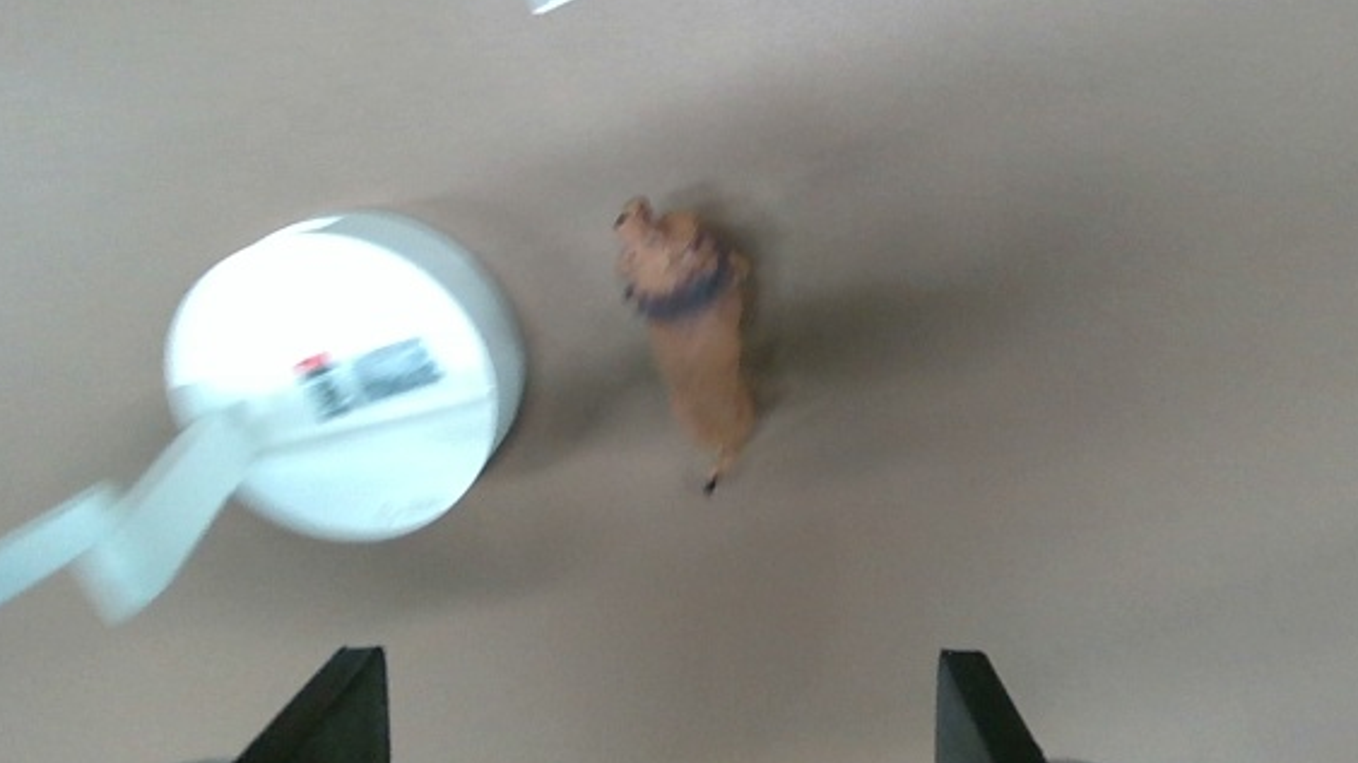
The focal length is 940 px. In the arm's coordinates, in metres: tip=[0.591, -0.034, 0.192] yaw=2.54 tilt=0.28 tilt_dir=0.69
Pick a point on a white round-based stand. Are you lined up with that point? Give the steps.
White round-based stand: pixel (345, 374)
Spot straight below the gripper: (730, 344)
Error right in the picture: about -0.141 m
Error up in the picture: about -0.019 m
Picture right, in the arm's axes = (cos(yaw), sin(yaw)) = (cos(2.54), sin(2.54)) = (-0.824, 0.566)
Picture up, in the arm's axes = (-sin(yaw), cos(yaw)) = (-0.566, -0.824)
Move = error right * picture right + error up * picture up = -0.141 * (-0.824, 0.566) + (-0.019) * (-0.566, -0.824) = (0.127, -0.064) m
New position = tip + move = (0.591, -0.034) + (0.127, -0.064) = (0.718, -0.098) m
Distance to move = sqrt(0.127^2 + (-0.064)^2) = 0.142 m
Lined up (within 0.02 m)? 0.142 >= 0.02, so no
